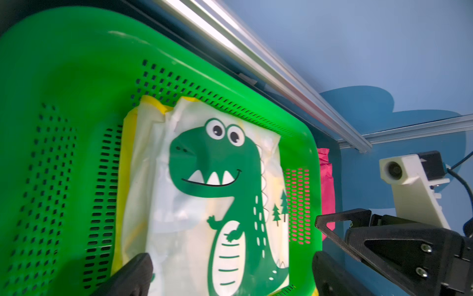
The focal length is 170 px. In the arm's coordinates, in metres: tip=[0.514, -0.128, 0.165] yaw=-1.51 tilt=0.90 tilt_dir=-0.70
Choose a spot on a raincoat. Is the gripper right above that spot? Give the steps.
Raincoat: pixel (205, 191)
Where the gripper would land: (177, 220)
Error right in the picture ≈ 0.026 m
Error up in the picture ≈ 0.023 m
Picture right, in the arm's axes = (cos(yaw), sin(yaw)) = (cos(-1.51), sin(-1.51)) = (0.061, -0.998)
Picture up, in the arm's axes = (-sin(yaw), cos(yaw)) = (0.998, 0.061)
Move = error right × picture right + error up × picture up = 0.026 × (0.061, -0.998) + 0.023 × (0.998, 0.061) = (0.025, -0.025) m
Target = tip + move = (0.514, -0.128) + (0.025, -0.025) = (0.539, -0.153) m
Length of the move = √(0.025² + (-0.025)²) = 0.035 m
Lined up (within 0.02 m)? 0.035 ≥ 0.02, so no
